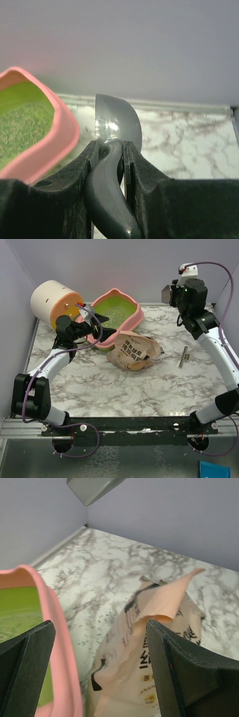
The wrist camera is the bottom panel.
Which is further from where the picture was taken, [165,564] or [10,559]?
[165,564]

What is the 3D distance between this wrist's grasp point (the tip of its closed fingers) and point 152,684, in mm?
153

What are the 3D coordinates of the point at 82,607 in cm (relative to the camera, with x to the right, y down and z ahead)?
(-10.1, 2.6, 52.4)

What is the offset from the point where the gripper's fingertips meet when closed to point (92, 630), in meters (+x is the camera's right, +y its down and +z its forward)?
(-0.052, 0.060, 0.326)

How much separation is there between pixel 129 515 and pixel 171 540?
0.198 metres

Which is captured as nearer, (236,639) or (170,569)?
(236,639)

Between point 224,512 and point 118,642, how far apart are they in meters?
0.614

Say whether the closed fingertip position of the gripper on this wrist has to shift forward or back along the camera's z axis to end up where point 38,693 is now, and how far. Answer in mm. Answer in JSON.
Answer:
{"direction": "back", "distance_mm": 35}

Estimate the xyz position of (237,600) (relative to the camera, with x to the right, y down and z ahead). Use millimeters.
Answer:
(360, 8, 609)

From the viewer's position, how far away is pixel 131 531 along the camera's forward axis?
0.837m

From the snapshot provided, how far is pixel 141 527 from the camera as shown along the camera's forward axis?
809 mm

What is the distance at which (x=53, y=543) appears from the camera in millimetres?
721

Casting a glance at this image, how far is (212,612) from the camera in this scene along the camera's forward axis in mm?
561

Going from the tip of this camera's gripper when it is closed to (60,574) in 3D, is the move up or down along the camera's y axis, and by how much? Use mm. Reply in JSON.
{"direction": "up", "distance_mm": 92}

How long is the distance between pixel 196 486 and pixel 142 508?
0.197 m

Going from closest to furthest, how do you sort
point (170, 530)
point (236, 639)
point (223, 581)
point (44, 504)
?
point (236, 639), point (44, 504), point (223, 581), point (170, 530)

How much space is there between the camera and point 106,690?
0.268m

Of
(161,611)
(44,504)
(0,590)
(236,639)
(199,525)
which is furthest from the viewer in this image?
(199,525)

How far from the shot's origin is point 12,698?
8.1 centimetres

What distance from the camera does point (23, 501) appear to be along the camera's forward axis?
530mm

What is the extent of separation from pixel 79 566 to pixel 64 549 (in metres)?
0.121

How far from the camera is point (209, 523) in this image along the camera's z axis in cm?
69.8

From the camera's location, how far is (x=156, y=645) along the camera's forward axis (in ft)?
0.392

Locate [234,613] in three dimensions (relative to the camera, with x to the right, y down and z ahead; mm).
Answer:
(328, 45, 569)

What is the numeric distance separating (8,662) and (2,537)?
54.0 cm

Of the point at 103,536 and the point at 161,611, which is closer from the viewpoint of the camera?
the point at 161,611

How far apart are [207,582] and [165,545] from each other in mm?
246
